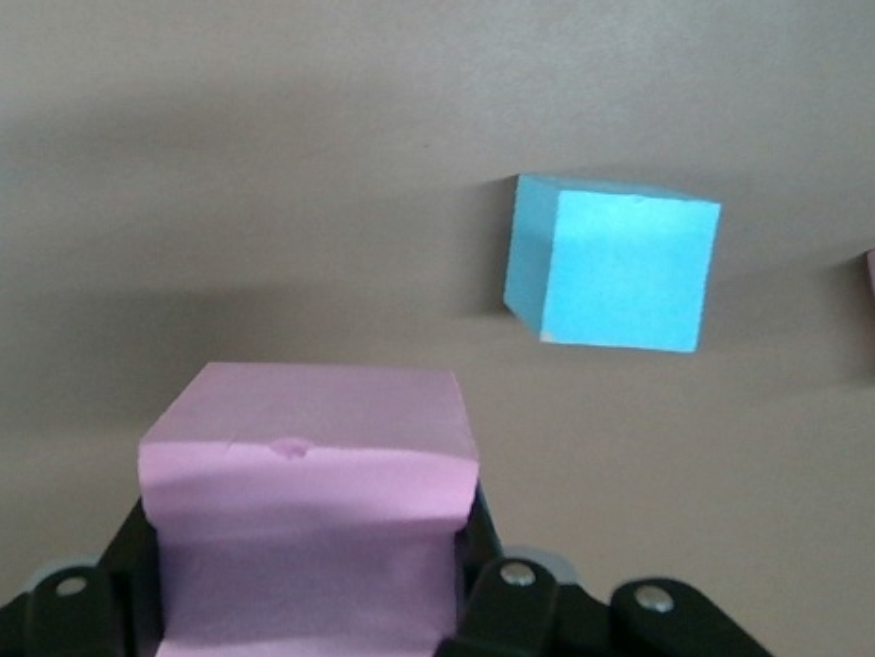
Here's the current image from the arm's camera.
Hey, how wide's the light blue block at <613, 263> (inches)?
It measures about 3.2 in.
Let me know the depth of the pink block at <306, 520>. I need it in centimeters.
Somewhere near 12.5 cm.
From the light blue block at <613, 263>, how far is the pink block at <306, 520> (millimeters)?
Estimated: 183 mm.
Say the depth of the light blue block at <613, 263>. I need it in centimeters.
About 27.2 cm.
